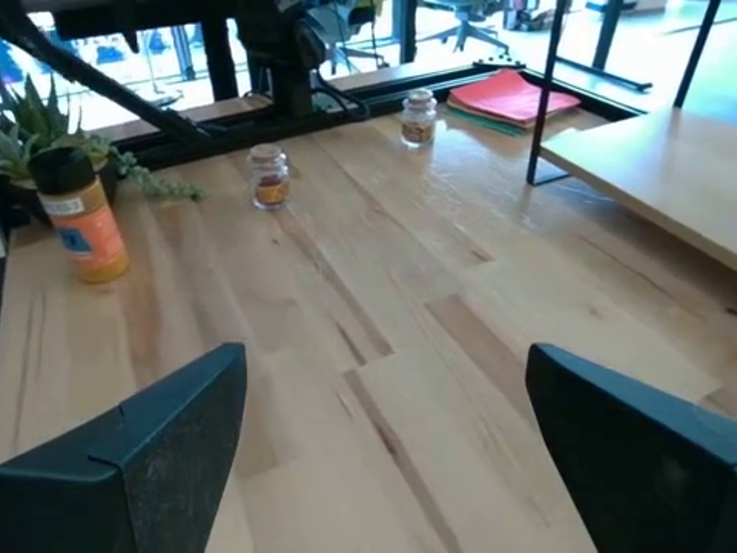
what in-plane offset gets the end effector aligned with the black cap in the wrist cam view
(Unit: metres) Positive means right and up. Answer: -0.228, 0.000
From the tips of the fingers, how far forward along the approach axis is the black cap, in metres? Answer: 0.292
